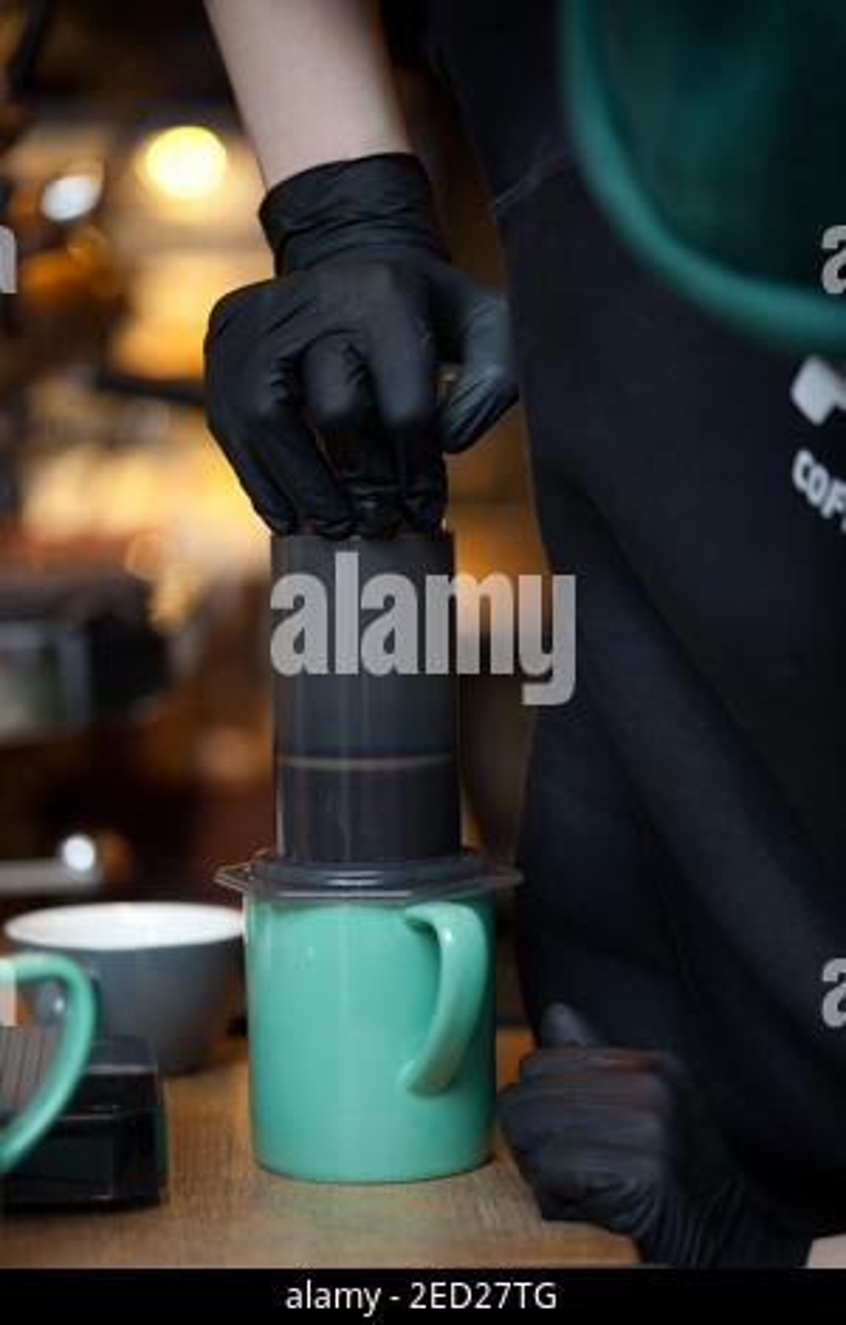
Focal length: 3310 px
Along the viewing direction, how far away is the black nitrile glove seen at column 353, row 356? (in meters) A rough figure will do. 1.18 meters.
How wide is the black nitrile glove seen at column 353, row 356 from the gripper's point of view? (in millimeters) 112 millimeters.
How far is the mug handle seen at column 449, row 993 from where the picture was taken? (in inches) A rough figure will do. 46 inches.
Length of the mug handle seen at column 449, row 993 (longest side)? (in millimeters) 67 millimeters.
